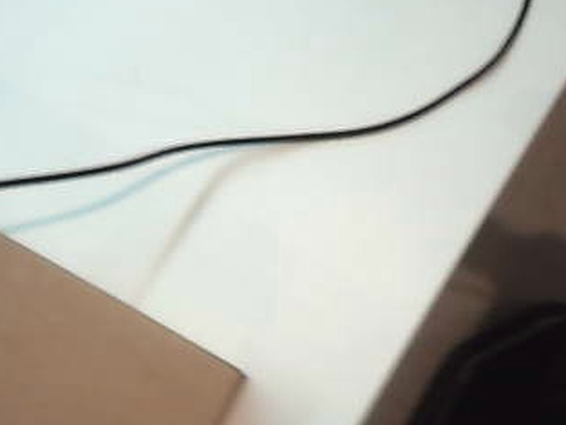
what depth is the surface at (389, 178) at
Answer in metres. About 0.392 metres
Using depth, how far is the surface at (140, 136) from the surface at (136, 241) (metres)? About 0.051 metres
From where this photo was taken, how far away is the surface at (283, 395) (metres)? About 0.369 metres
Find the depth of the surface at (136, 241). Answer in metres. About 0.378 metres
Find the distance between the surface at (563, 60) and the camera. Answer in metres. About 0.410 metres
